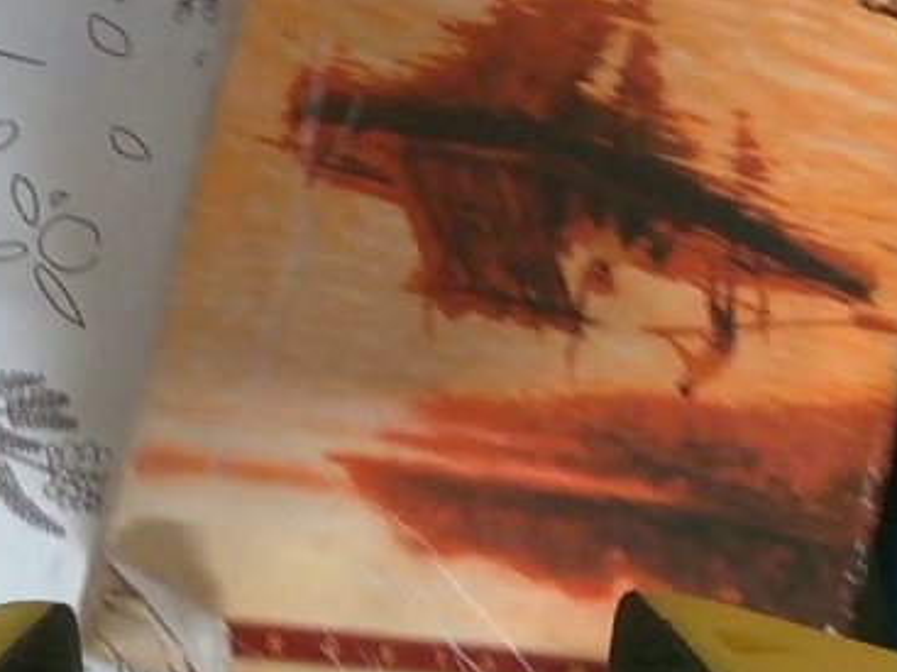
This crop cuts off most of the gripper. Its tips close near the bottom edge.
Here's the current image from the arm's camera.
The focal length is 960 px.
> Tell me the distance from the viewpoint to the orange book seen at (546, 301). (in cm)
12 centimetres
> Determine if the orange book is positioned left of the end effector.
no
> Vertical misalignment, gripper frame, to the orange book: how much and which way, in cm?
up 2 centimetres
